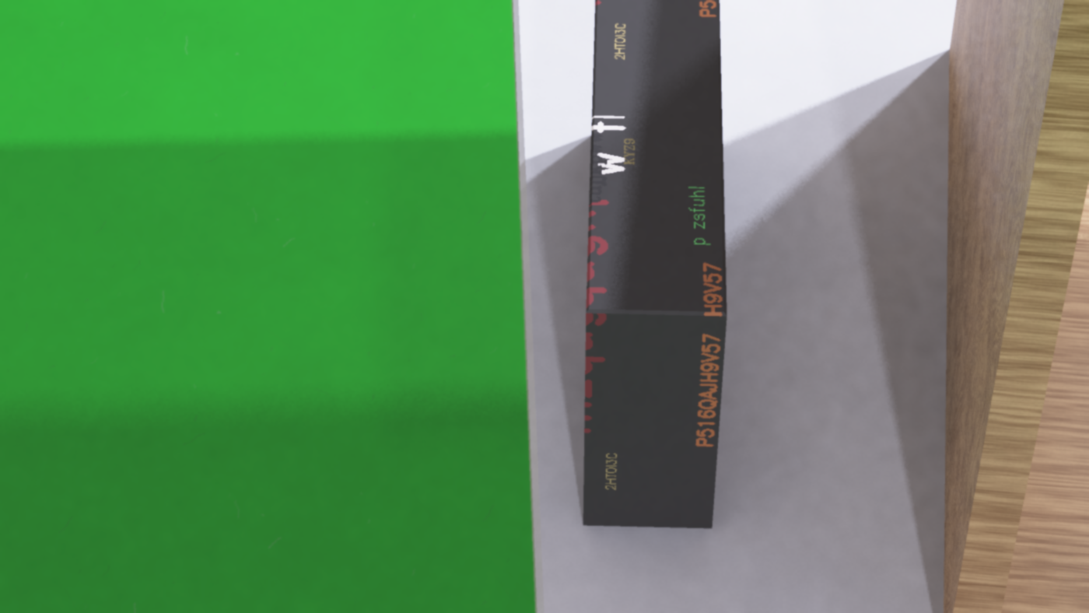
Measured from the camera, the box at pixel <655, 265> is 722 millimetres away.
Measured from the camera, the spot at <151, 49> is 1889 millimetres away.
Measured from the camera, the spot at <692, 262> is 723 millimetres away.
Measured from the camera, the spot at <979, 488> is 685 millimetres away.
Measured from the camera, the spot at <651, 95> is 770 millimetres away.
Measured from the camera, the spot at <734, 222> is 865 millimetres away.
The camera is separated from the spot at <1042, 534> by 759 millimetres.
Looking through the camera, the spot at <389, 296> is about 1720 millimetres away.
